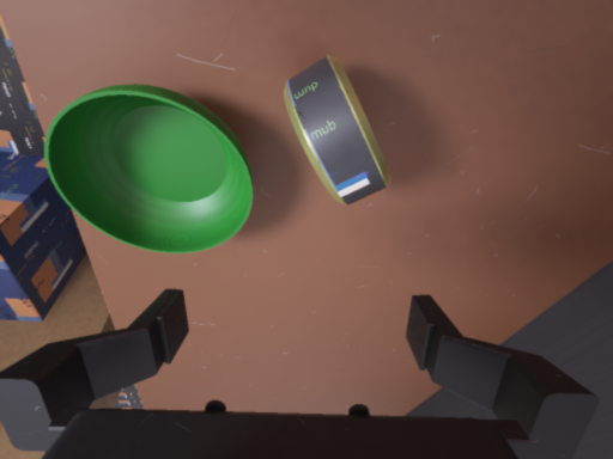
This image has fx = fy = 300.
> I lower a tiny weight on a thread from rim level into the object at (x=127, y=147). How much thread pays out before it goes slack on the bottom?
~4.0 cm
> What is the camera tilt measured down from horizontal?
~47 degrees
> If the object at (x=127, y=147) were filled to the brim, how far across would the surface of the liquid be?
~12.3 cm
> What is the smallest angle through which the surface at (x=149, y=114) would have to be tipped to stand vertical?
~90 degrees
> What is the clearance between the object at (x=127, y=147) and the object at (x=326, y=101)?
~4.2 cm
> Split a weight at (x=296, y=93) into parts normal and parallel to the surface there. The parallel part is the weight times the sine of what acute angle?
~71 degrees
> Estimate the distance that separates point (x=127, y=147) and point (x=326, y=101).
~16.1 cm
